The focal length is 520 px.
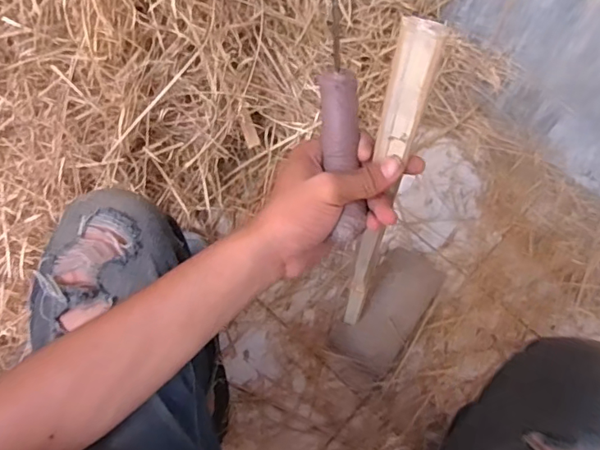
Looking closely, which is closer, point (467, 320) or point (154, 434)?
point (154, 434)

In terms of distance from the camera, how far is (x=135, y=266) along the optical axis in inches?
17.02

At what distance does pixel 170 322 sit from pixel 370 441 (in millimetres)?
564

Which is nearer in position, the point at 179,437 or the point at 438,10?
the point at 179,437

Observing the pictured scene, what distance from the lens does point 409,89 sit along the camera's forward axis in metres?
0.304

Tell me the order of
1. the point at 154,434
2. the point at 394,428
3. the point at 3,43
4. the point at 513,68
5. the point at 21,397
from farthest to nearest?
the point at 513,68 → the point at 394,428 → the point at 3,43 → the point at 154,434 → the point at 21,397

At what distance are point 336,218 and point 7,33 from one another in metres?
0.618

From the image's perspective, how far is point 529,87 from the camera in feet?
3.113

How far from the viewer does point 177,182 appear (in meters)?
0.890

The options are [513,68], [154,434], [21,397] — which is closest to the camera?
[21,397]

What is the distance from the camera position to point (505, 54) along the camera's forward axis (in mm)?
927

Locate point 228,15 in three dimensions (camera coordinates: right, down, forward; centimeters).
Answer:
(-11.1, -32.6, 80.5)

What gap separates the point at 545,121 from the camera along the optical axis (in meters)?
0.979

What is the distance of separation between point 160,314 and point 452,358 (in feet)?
2.106

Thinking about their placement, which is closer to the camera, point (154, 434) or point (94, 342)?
point (94, 342)

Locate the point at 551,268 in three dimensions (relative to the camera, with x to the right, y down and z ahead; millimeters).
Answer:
(461, 79, 959)

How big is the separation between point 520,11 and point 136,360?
0.813 m

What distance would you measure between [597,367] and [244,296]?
0.269 m

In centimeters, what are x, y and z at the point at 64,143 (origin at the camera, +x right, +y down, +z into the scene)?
(-33.3, -11.5, 73.0)

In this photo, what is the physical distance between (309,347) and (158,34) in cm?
56.1

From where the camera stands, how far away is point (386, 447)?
84.3cm

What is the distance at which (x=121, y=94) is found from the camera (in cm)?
75.3

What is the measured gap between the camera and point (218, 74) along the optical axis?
80.6cm
